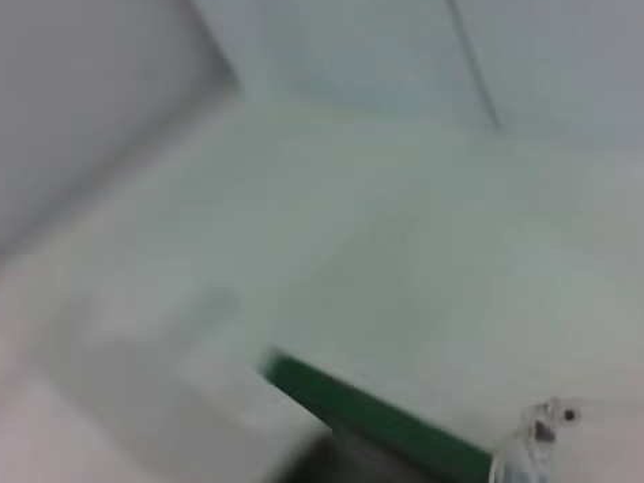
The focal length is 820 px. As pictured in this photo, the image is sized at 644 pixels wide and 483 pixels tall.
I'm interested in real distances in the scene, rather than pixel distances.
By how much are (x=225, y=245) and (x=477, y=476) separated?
373 millimetres

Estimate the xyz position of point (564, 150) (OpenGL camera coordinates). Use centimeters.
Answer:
(18.0, 6.8, -60.9)

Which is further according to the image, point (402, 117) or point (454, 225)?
point (402, 117)

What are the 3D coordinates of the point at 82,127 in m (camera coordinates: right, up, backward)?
(-0.260, 0.124, -0.906)

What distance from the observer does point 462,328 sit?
51.1 centimetres

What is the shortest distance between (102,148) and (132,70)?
0.310 ft

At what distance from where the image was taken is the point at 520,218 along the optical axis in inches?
22.50

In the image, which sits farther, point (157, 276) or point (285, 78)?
point (285, 78)

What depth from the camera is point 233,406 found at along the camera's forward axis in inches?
21.22

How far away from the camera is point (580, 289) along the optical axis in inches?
19.62

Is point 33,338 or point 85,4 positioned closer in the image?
point 33,338

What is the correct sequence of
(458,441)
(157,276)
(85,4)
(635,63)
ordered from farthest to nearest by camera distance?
(85,4), (157,276), (635,63), (458,441)

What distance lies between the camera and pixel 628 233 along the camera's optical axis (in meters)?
0.518

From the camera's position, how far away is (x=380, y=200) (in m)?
0.656

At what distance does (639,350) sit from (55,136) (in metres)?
0.658

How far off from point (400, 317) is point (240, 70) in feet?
1.650

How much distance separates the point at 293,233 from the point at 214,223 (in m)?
0.095

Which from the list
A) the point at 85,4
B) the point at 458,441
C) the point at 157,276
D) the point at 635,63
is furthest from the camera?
the point at 85,4

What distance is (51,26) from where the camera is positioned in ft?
2.828

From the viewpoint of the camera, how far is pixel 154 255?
729mm

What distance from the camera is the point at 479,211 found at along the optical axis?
0.595 m

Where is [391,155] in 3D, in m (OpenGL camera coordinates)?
(0.059, 0.073, -0.701)

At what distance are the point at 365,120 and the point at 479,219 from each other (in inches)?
8.43
